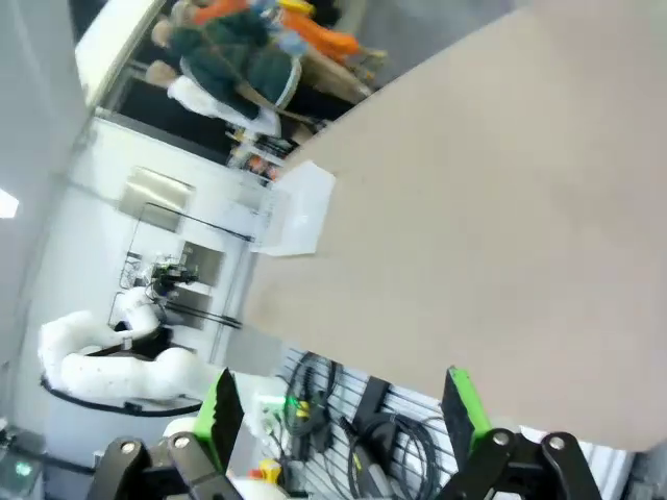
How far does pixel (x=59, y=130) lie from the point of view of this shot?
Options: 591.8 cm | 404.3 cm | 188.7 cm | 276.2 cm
276.2 cm
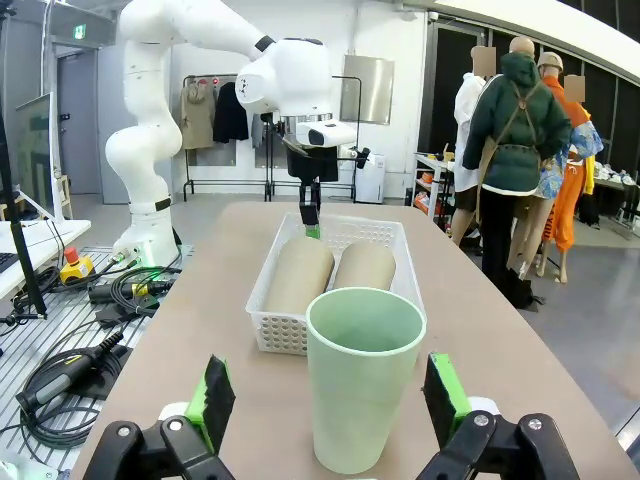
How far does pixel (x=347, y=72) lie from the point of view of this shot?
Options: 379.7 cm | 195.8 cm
379.7 cm
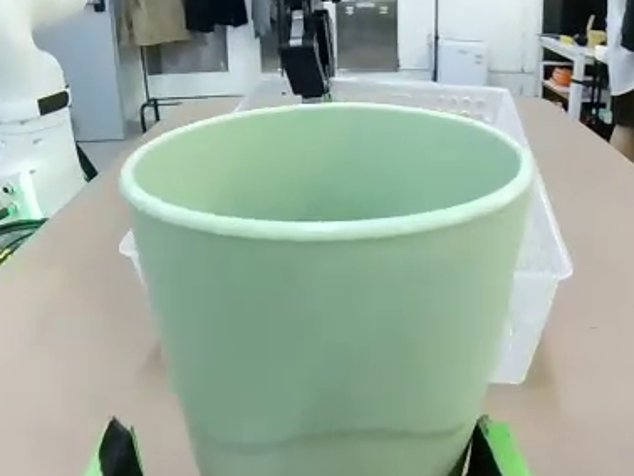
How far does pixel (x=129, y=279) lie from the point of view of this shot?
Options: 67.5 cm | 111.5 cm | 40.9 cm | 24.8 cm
40.9 cm
